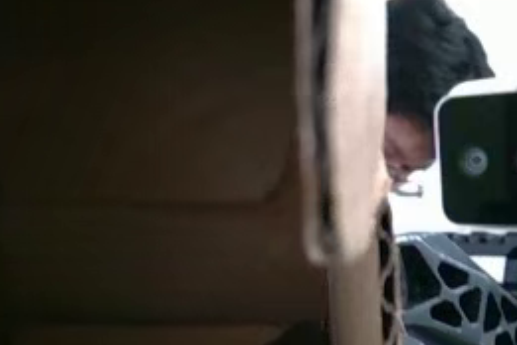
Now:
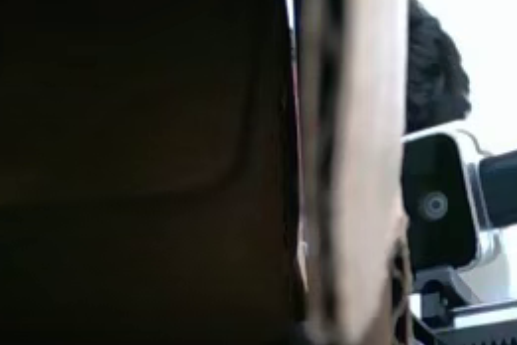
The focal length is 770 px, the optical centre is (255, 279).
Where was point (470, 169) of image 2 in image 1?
moved
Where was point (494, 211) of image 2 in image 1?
moved
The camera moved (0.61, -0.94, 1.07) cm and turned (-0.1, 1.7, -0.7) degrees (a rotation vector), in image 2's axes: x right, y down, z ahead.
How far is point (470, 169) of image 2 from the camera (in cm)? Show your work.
In image 1: it moved, so can't triangulate
Depth by eye ≈ 21.8 cm
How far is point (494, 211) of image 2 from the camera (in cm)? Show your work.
In image 1: it moved, so can't triangulate
Depth by eye ≈ 21.7 cm
